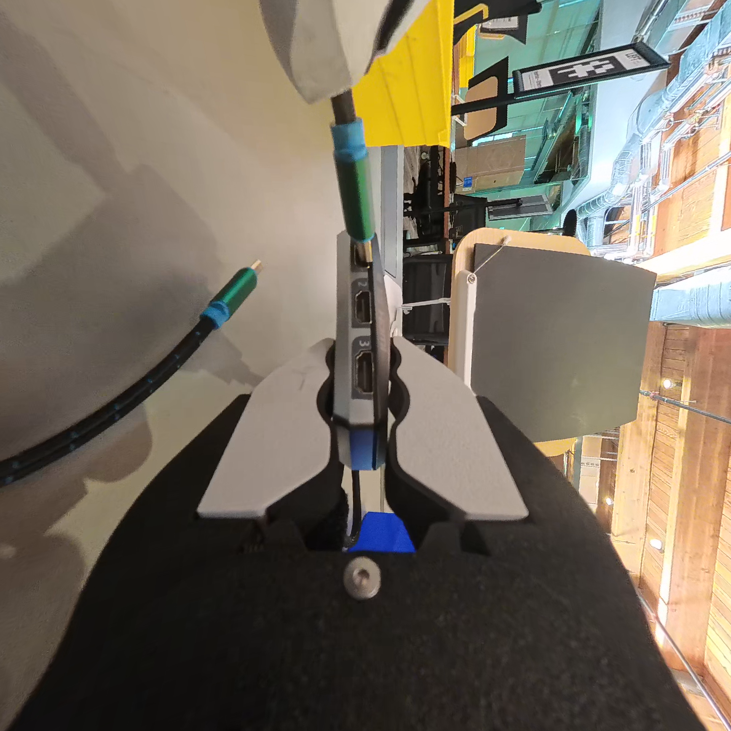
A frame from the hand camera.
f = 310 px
Are the camera and the switch @ [358, 356] separated by more than 0.04m?
=> yep
Please verify whether the lens is less than 0.08m from pixel [424, 632].
=> yep
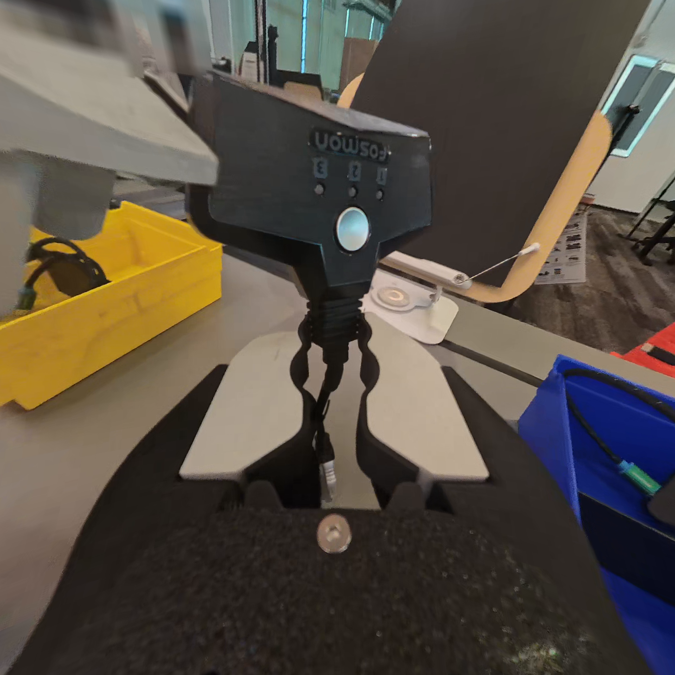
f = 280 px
Are the camera and pixel [61, 362] separated by more than 0.53m?
=> nope
Please verify whether the lens is less than 0.2m from the yellow bin @ [109, 321].
=> nope
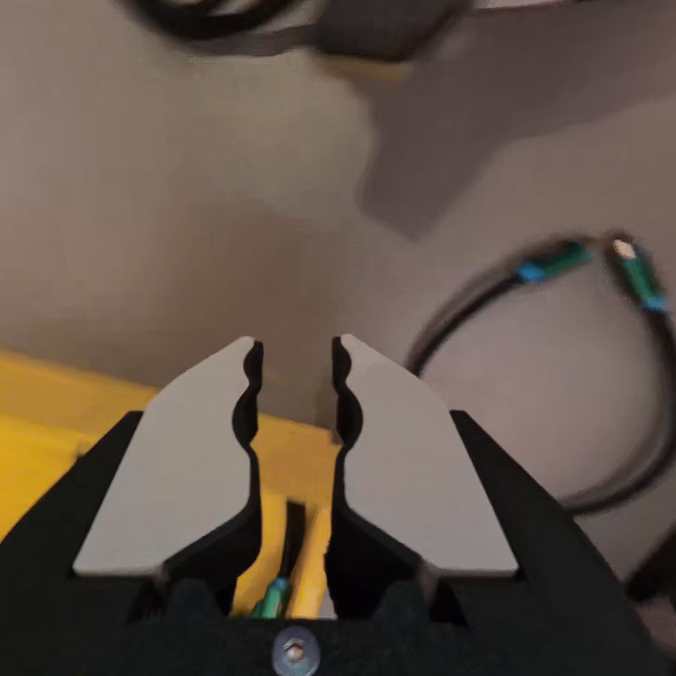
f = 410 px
Are the camera and pixel [449, 609] separated by more than 0.1m?
=> nope
Please verify whether the lens is less than 0.14m from pixel [450, 539].
=> yep
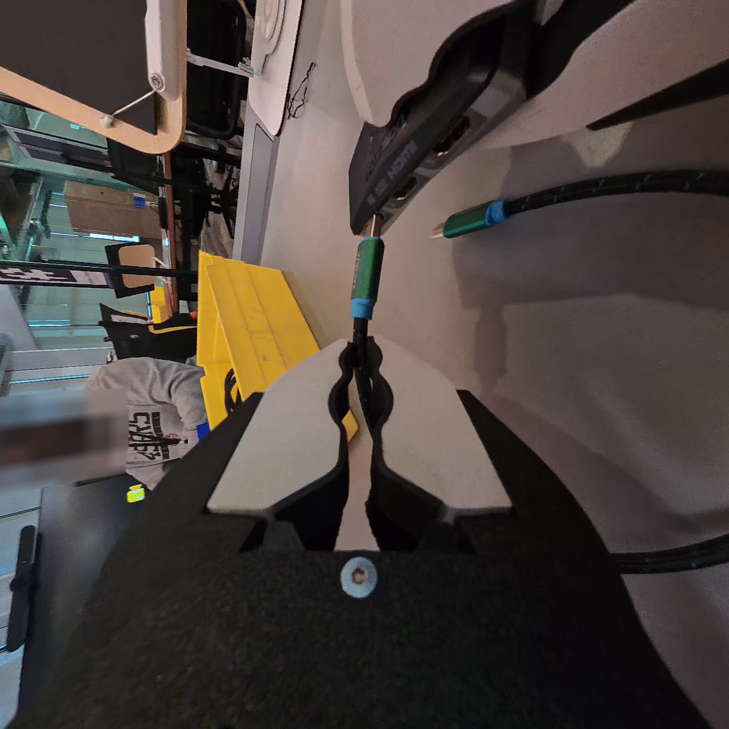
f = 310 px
Are the camera and the white table @ [591, 394] separated by more than 0.082m?
=> yep
Please verify whether the lens is less than 0.1m from the yellow bin @ [252, 315].
=> nope
